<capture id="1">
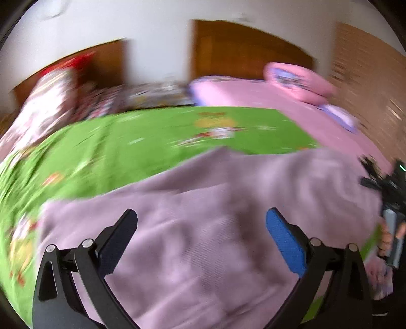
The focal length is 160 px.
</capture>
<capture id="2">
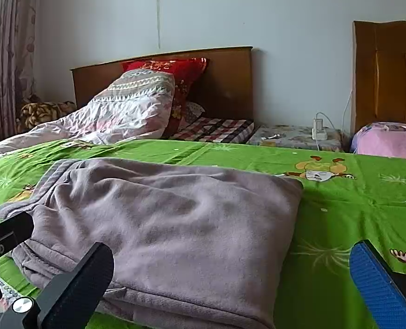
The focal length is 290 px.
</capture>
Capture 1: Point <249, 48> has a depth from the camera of 118.2 cm.
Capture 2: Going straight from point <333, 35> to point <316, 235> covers 155.1 cm.
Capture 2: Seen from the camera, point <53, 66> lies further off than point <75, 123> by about 63.4 cm.
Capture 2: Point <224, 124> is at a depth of 165.4 cm.
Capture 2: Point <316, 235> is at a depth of 29.3 cm.
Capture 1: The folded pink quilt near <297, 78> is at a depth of 106.6 cm.
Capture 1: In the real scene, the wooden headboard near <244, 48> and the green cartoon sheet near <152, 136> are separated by 148.5 cm, point to point.
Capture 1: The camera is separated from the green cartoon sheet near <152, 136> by 31.1 cm.
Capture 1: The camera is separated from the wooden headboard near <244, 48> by 116.8 cm.
